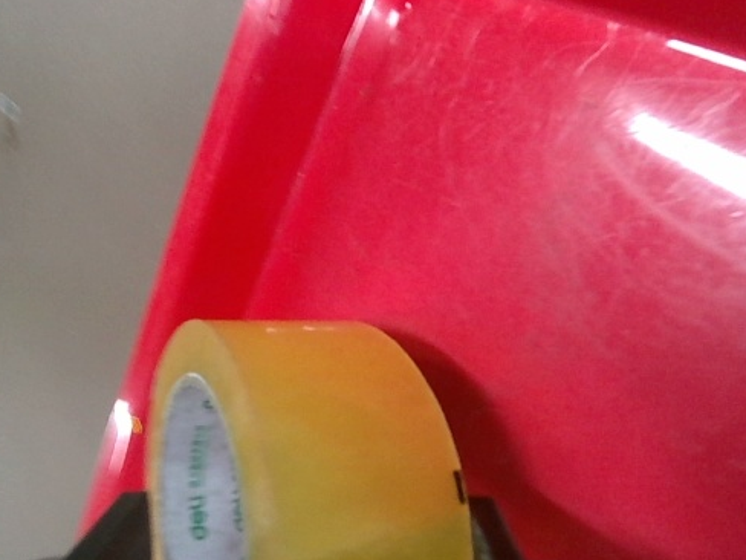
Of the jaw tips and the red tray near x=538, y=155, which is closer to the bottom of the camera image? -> The jaw tips
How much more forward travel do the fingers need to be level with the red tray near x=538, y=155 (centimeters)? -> About 0.9 cm
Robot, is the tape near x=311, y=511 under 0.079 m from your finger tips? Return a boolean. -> True
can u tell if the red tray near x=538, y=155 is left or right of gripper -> Right
